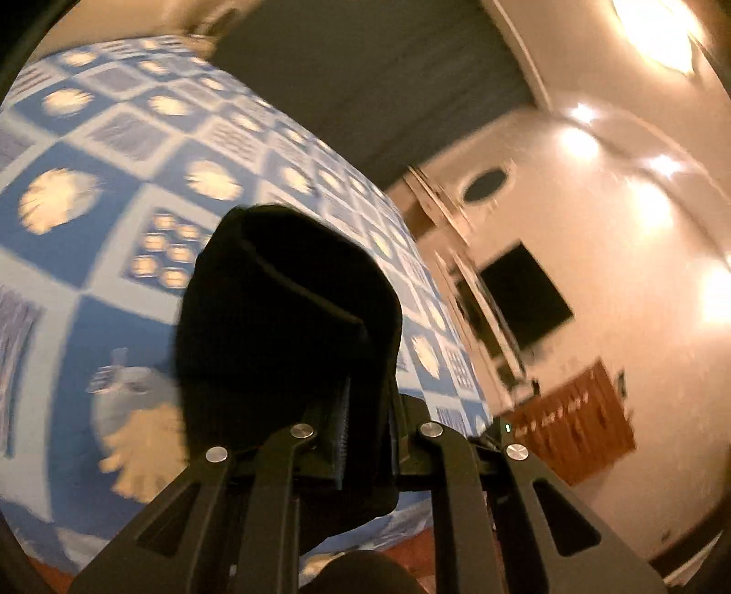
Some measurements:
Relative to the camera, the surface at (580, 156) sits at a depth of 2.1 m.
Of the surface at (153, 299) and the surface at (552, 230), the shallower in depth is the surface at (153, 299).
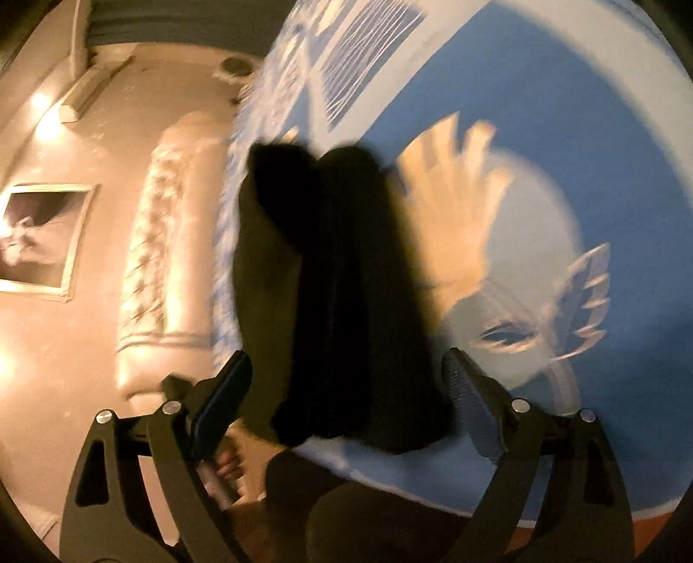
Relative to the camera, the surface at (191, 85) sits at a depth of 1.7 m.
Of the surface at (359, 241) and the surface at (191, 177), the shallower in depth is the surface at (359, 241).
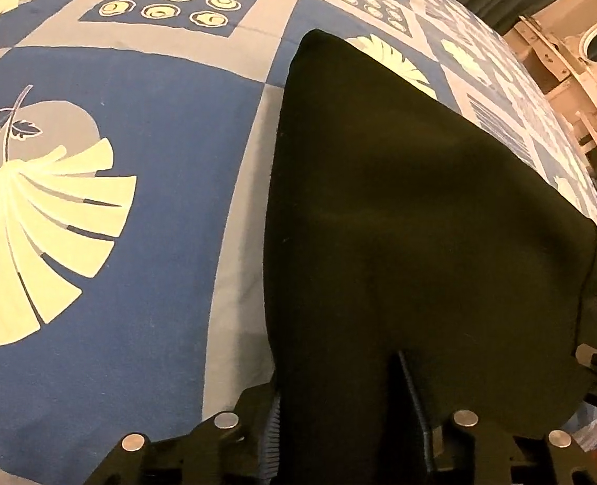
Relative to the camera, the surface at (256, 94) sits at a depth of 0.2 m.
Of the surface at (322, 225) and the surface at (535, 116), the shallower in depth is the surface at (322, 225).
